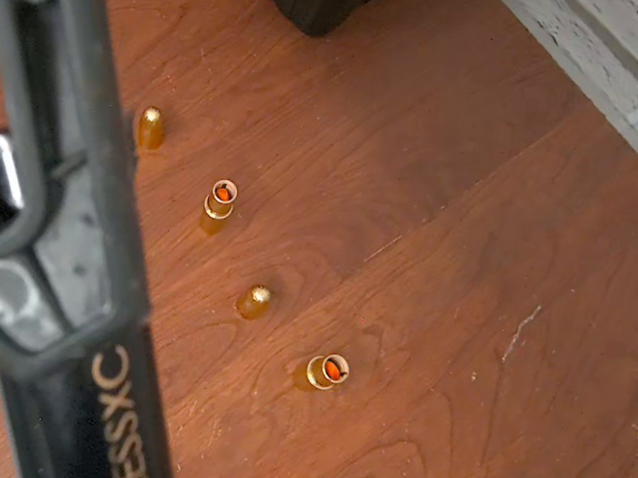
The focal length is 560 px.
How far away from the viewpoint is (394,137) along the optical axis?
492mm

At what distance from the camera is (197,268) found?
1.337 ft

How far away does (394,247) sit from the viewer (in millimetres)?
462

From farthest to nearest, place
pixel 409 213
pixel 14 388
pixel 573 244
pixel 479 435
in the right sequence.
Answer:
pixel 573 244 → pixel 409 213 → pixel 479 435 → pixel 14 388

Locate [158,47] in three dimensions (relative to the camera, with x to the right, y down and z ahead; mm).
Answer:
(-133, -149, 451)

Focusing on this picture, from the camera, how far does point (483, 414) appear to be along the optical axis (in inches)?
17.50

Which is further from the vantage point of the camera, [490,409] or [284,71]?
[284,71]

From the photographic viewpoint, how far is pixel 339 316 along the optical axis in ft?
1.417

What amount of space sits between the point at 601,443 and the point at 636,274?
0.126 meters

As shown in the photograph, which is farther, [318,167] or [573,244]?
[573,244]

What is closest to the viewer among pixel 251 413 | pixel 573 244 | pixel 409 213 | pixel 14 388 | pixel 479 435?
pixel 14 388

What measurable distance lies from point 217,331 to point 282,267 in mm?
67

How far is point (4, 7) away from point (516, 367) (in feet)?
1.509

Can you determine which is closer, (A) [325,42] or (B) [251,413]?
(B) [251,413]

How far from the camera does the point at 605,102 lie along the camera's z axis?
586 millimetres

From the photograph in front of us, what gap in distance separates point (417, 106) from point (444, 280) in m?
0.137

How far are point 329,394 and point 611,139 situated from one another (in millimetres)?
317

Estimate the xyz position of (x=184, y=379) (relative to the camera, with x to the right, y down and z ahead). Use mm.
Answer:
(-94, 91, 382)

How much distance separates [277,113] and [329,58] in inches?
2.71

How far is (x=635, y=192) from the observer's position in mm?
541

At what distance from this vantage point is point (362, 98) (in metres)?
0.494

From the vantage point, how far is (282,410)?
398mm

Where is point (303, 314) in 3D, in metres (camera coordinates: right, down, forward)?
(-0.015, 0.051, 0.424)
